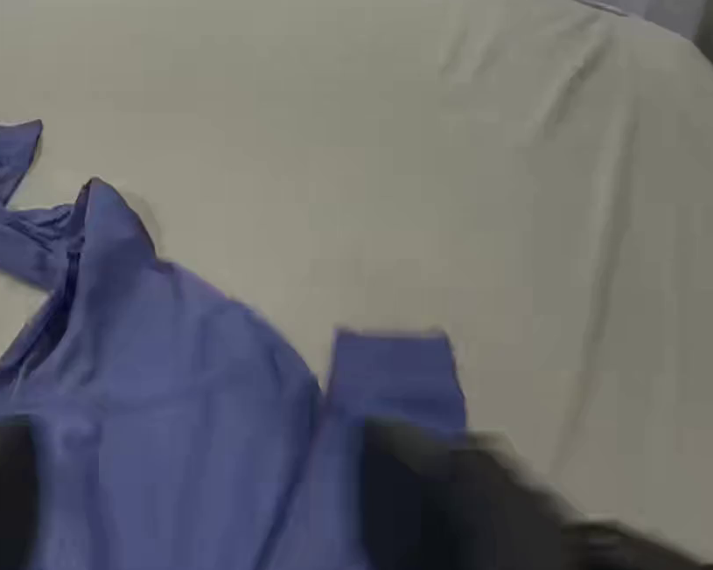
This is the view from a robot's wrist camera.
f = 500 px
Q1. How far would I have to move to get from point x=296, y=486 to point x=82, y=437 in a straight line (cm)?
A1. About 12.4 cm apart.

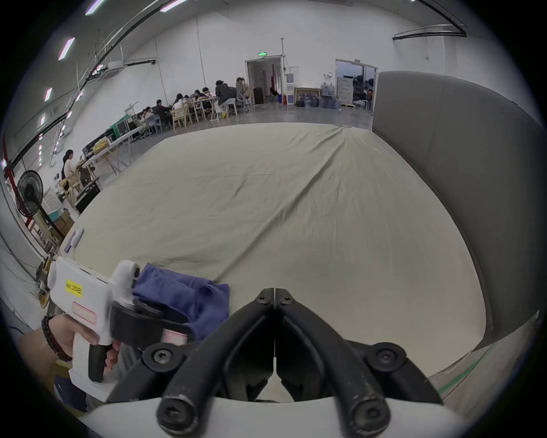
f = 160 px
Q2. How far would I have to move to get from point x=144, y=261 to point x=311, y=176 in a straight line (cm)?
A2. About 58.2 cm apart.

